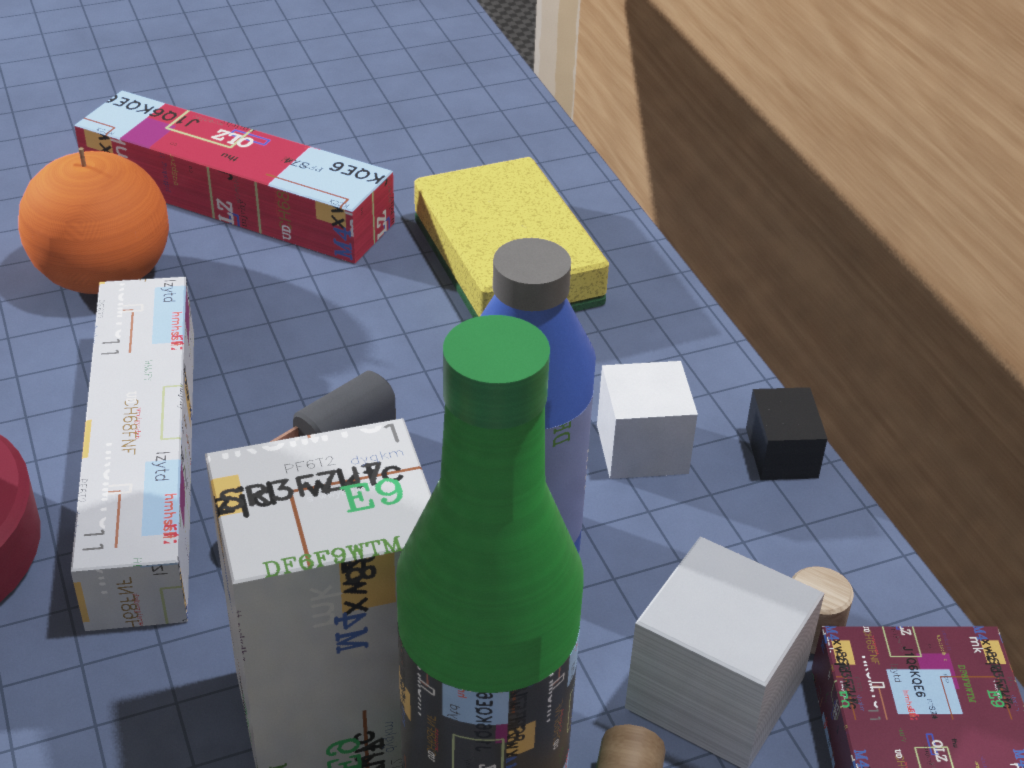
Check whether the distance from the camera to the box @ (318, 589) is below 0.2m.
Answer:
nope
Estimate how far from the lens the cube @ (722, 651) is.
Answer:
0.569m
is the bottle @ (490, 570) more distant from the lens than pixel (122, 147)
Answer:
nope
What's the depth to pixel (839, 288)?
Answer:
1.212m
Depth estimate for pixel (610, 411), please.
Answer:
0.703m
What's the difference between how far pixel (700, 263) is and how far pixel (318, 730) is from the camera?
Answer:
0.885m
